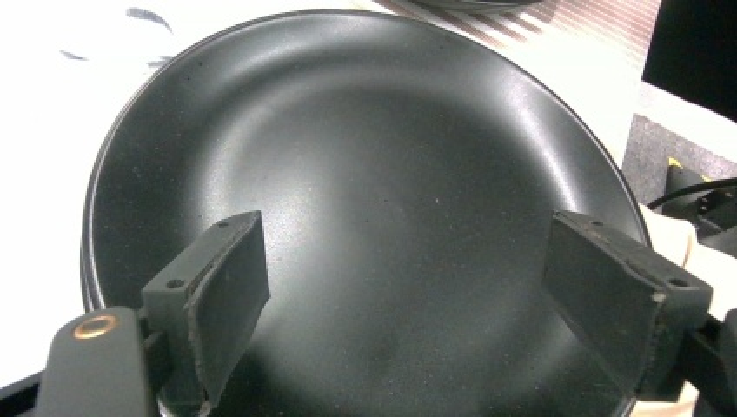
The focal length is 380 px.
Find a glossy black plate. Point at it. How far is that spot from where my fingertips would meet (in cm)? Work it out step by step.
Where the fingertips would meet: pixel (401, 233), depth ≈ 11.4 cm
Glossy black plate: pixel (345, 120), depth ≈ 17.9 cm
Ahead = object depth − fingertip depth = 17.9 − 11.4 = 6.5 cm
Right of the fingertips ≈ -2.1 cm
Down from the fingertips ≈ -4.9 cm
Total distance = √(ahead² + right² + down²) = √(6.5² + (-2.1)² + (-4.9)²) = 8.4 cm
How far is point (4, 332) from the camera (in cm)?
12.5
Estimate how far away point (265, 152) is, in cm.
16.1
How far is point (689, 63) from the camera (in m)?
1.126
